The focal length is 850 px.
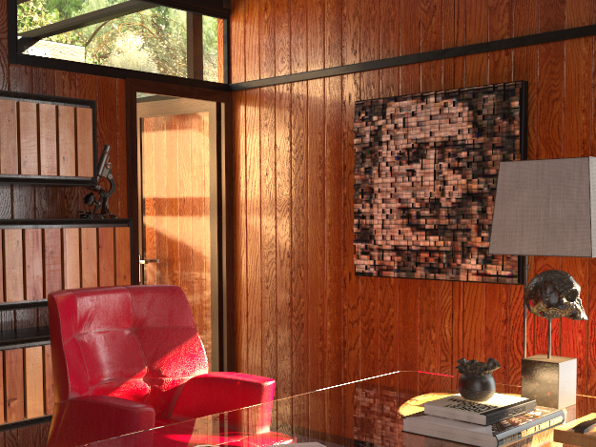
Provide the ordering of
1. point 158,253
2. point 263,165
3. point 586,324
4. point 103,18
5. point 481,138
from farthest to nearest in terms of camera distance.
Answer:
point 158,253 → point 263,165 → point 103,18 → point 481,138 → point 586,324

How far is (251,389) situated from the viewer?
2818 millimetres

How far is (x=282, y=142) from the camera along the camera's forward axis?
15.3ft

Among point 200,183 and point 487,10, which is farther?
point 200,183

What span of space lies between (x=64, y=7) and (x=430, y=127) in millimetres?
1859

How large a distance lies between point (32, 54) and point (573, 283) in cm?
274

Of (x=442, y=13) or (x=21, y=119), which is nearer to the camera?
(x=21, y=119)

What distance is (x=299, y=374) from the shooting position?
15.1 feet

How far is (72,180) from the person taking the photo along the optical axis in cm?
381

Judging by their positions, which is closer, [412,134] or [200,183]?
[412,134]

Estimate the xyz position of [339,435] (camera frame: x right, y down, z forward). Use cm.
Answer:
(11, 56, 219)

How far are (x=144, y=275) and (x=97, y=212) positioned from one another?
1082 mm

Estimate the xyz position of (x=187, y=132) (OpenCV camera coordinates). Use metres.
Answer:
(-0.66, -0.54, 5.06)

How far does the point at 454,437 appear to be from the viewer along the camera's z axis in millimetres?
2125

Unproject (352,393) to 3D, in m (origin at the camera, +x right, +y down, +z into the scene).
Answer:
(0.18, 0.55, 2.72)

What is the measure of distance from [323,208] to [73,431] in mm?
2164

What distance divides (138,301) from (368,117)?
1632 mm

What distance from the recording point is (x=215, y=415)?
2.42 meters

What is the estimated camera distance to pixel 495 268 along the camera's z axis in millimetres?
3707

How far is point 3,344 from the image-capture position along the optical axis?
3.55m

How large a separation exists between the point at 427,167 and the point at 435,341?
823mm

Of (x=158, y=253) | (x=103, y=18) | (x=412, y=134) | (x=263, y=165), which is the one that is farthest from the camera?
(x=158, y=253)

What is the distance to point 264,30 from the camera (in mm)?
4744
